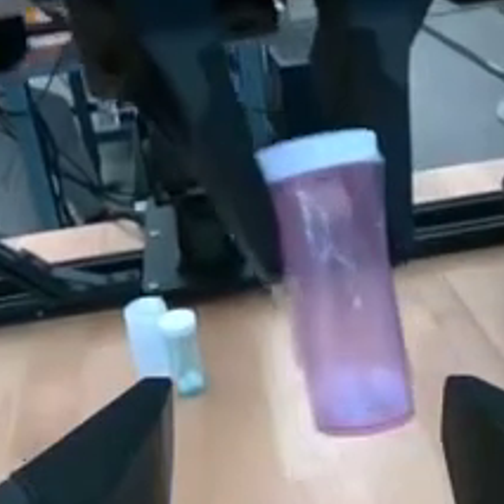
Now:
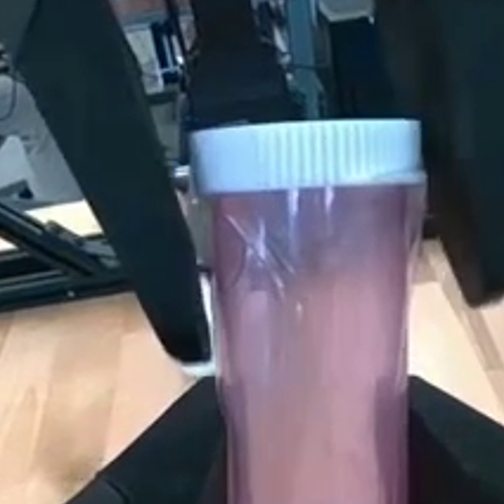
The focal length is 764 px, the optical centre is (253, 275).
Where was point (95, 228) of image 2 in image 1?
[61, 256]
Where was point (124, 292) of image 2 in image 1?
[90, 312]
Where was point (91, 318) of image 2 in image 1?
[58, 335]
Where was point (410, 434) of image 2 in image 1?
on the gripper
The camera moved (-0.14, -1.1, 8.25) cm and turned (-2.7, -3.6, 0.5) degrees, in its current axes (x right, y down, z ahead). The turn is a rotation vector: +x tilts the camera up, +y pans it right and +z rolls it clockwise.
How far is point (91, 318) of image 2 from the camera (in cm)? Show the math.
Match in image 1: (58, 335)
Lens distortion: small
Without the rotation = (58, 335) rotated by (2.7, 3.6, -0.5) degrees = (109, 300)
Disparity in x = 109 - 91 = 18 px
Pixels from centre = 109 - 253 = -144 px
Depth = (focal length * move right - pixels from centre * move ahead) / disparity = (764 * (-0.14) - (-144) * 8.25) / 18 = (-106.96 - (-1188)) / 18 = 1081.04 / 18 = 60.1 cm
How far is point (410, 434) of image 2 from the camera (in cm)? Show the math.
Match in image 1: it moves with the camera, so can't triangulate
Depth by eye: about 9.4 cm
